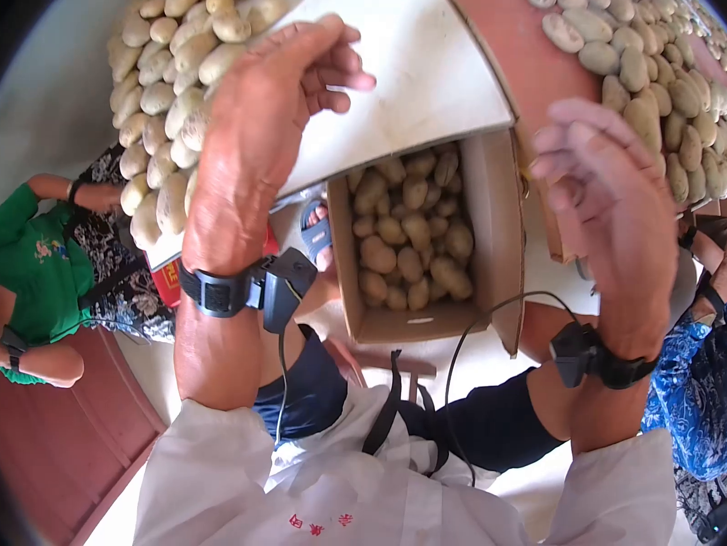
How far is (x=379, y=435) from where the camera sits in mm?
370

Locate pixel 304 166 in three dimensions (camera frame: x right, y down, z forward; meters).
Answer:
(-0.071, -0.125, 0.309)

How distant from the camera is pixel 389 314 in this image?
24.83 inches

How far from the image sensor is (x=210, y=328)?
7.52 inches

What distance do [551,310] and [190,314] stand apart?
0.473 metres

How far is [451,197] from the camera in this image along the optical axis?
1.882 ft

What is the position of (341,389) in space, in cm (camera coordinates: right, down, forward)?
(-3.5, 17.8, 40.3)

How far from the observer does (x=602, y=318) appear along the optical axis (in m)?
0.151

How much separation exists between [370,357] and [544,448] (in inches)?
21.25

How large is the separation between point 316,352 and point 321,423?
0.104 meters

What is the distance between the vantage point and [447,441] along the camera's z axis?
35.7 centimetres

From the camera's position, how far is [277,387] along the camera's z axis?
1.004 feet

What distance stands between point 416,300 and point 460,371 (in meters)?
0.325

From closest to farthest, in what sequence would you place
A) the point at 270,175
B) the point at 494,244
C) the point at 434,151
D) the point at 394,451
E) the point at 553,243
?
the point at 270,175
the point at 553,243
the point at 394,451
the point at 494,244
the point at 434,151

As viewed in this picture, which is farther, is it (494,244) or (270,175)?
(494,244)

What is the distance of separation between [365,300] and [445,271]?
21.5cm

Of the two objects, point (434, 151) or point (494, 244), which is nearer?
point (494, 244)

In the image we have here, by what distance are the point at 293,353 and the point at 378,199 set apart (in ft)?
1.208

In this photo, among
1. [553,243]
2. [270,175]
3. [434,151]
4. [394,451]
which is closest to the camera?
[270,175]

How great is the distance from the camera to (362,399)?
413mm

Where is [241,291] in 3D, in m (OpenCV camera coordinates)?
(-0.089, 0.013, 0.189)

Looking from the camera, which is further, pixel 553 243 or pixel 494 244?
pixel 494 244

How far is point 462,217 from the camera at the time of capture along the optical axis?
594mm
